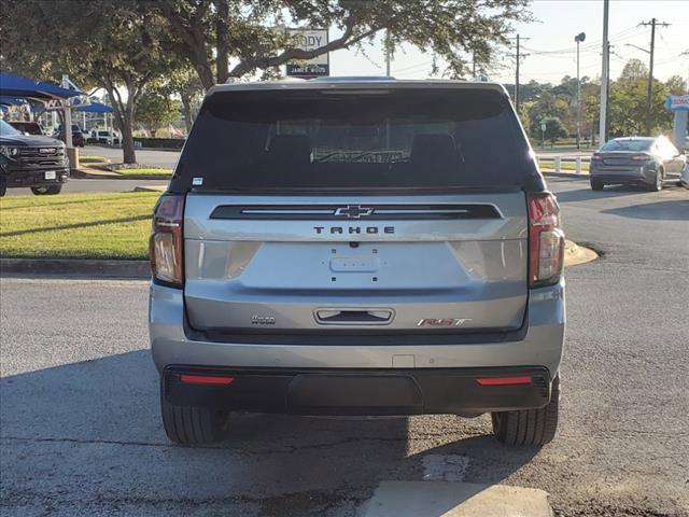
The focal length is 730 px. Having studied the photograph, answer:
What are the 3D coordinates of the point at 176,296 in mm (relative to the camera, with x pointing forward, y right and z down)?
(3441, -792, 180)

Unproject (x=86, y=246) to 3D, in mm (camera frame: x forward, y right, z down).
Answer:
(10344, -3643, -175)

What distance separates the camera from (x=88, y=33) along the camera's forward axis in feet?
44.5

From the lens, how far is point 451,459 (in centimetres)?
406

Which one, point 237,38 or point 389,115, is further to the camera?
point 237,38

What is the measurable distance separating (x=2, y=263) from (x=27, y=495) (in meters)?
6.84

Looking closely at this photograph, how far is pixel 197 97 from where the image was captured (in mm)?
58812

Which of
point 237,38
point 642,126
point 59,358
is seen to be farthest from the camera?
point 642,126

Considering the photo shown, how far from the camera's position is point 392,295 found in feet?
10.7

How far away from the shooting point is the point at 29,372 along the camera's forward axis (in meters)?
5.62

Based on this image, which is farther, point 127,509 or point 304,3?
point 304,3

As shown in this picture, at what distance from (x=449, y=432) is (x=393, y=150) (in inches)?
69.3

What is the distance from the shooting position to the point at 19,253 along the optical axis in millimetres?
9977

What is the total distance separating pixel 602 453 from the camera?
13.4 feet

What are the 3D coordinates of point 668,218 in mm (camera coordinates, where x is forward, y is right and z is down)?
(15156, 6698, -836)

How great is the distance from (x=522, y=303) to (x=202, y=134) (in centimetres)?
175

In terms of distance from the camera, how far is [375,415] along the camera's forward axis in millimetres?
3318

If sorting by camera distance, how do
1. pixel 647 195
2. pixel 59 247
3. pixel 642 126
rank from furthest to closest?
pixel 642 126 → pixel 647 195 → pixel 59 247

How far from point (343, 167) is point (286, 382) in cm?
103

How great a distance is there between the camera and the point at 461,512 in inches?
135

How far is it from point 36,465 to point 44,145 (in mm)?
15876

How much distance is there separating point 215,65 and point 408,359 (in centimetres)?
1540
